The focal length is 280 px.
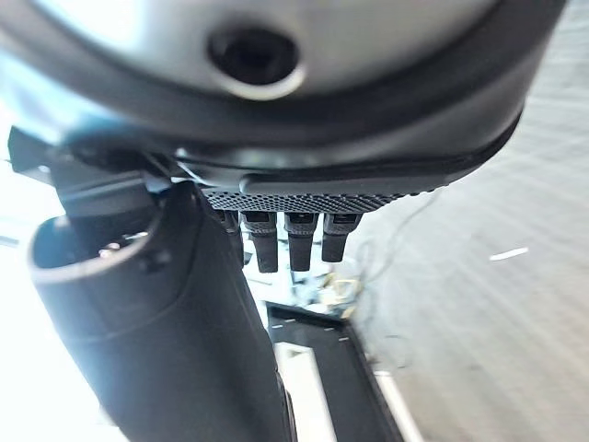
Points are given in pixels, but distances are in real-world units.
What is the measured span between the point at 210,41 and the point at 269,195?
0.046 metres

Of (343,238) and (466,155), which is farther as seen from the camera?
(343,238)

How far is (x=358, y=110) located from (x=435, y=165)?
1.02 inches

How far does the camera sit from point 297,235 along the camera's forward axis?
0.557 feet

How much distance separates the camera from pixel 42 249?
0.052 meters

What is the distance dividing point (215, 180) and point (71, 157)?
0.026m

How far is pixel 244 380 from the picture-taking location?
0.068m

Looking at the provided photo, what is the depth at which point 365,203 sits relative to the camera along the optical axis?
9.3cm

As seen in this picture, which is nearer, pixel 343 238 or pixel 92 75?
pixel 92 75

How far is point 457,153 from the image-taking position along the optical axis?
2.38 inches

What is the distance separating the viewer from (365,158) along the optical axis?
0.194ft

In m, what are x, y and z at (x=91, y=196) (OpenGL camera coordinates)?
(-0.037, 0.006, -0.051)

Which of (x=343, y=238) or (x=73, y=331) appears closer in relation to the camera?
(x=73, y=331)

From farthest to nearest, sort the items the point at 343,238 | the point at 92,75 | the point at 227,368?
the point at 343,238 → the point at 227,368 → the point at 92,75

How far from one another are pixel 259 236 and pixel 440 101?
0.421 ft

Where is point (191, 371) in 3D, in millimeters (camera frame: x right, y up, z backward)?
(-21, -29, -58)

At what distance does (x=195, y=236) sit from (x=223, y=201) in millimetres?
37

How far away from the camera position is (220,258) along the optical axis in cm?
6.4

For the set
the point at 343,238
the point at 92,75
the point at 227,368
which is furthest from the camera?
the point at 343,238

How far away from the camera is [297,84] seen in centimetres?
4.5

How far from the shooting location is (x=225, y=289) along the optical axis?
0.064 meters

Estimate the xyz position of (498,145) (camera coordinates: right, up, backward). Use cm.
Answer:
(4.7, 2.0, -6.3)
